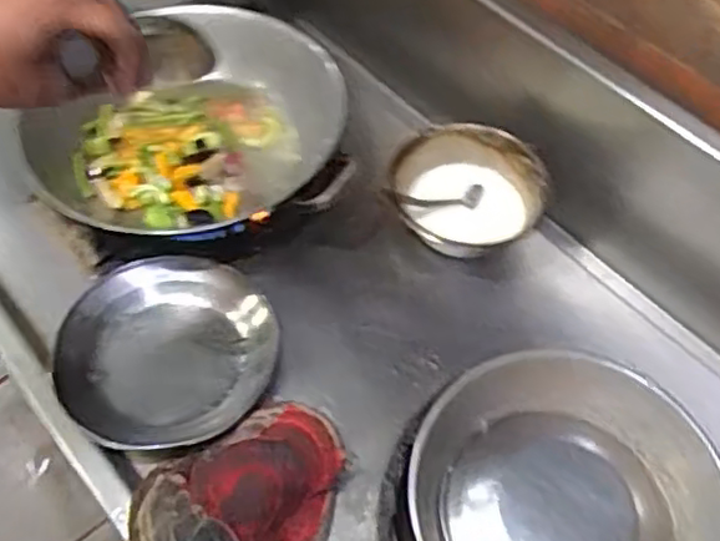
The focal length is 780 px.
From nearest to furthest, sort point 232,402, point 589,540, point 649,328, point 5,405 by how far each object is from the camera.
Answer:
point 589,540, point 232,402, point 649,328, point 5,405

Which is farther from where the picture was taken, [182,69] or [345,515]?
[182,69]

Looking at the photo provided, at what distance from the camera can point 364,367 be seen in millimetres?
821

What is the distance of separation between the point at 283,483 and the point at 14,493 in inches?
40.68

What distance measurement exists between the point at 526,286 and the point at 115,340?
1.496ft

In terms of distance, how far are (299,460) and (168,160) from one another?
0.396 m

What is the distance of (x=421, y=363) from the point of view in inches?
32.58

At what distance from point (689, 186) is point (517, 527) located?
464 millimetres

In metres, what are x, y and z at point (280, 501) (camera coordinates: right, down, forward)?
(-0.072, 0.209, 0.709)

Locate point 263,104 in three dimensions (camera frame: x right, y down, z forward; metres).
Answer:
(-0.120, -0.206, 0.962)

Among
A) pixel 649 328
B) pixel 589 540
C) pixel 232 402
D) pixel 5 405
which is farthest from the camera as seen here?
pixel 5 405

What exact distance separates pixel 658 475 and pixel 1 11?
0.655 m

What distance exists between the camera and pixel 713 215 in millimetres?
901

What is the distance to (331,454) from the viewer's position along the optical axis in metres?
0.722

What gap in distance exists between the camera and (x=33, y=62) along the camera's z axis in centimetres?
41.3

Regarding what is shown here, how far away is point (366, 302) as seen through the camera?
86.7cm

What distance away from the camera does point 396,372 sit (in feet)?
2.686

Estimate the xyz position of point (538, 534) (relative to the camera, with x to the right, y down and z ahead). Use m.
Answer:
(0.154, 0.226, 0.675)

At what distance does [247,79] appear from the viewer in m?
0.975

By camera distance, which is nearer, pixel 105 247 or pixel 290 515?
pixel 290 515

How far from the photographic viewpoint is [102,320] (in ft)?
2.658

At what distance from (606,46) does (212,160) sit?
0.465 metres
